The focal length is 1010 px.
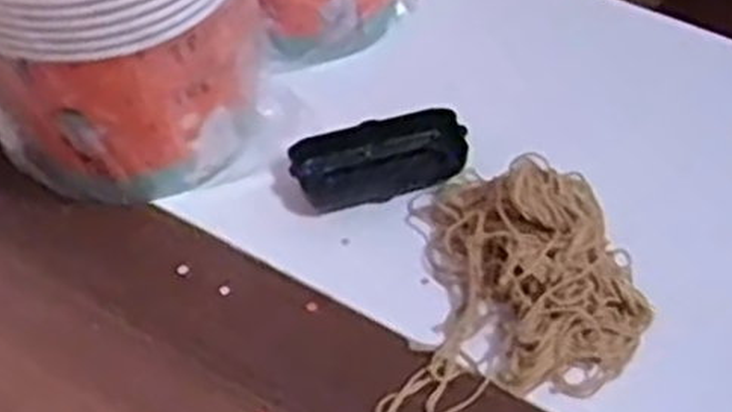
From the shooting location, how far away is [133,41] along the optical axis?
552mm

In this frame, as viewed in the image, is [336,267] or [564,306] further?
[336,267]

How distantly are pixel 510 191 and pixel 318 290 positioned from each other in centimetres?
13.0

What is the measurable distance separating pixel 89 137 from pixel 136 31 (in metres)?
0.08

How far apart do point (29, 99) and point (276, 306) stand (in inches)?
7.25

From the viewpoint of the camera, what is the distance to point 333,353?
577mm

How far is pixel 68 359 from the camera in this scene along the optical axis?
1.923ft

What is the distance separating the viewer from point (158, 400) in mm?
564

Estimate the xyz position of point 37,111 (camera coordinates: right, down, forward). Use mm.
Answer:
(-190, -55, 606)

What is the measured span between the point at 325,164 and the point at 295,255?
0.07m

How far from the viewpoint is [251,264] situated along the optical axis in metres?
0.62

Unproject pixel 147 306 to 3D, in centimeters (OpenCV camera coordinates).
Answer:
(-12.8, 5.9, 60.8)

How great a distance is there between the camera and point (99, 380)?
576 millimetres

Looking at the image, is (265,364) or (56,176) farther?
(56,176)

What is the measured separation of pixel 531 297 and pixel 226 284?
184mm

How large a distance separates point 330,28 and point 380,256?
0.609ft

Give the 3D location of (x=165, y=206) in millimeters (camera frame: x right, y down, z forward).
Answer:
(-125, 1, 650)

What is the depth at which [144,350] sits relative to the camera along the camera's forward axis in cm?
58.8

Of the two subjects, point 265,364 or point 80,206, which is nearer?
point 265,364

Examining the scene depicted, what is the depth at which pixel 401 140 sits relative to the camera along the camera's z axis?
662 millimetres

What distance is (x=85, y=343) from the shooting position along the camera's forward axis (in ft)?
1.95
